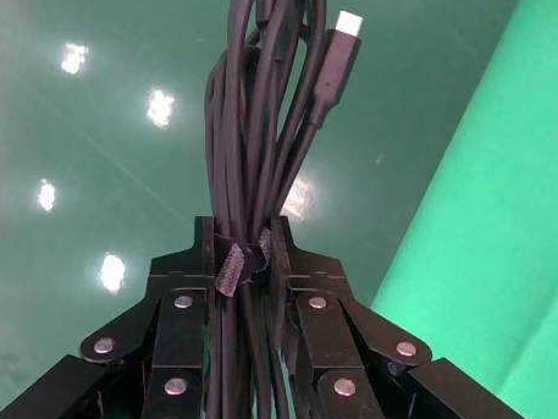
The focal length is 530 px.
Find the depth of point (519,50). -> The camera depth at point (519,50) is 39.0cm.
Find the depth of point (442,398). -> The camera depth at point (442,398) is 9.8cm.
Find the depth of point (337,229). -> The camera depth at point (337,229) is 48.5cm.
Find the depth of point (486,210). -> The camera depth at point (486,210) is 40.6cm.
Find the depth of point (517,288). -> The camera depth at point (517,288) is 39.5cm.
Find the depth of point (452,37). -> The camera depth at point (452,37) is 41.7cm.
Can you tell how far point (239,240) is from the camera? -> From the lens, point (239,240) is about 15.5cm away.
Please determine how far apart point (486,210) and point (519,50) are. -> The direct distance between point (486,210) and point (519,50) works out to 11.2cm.
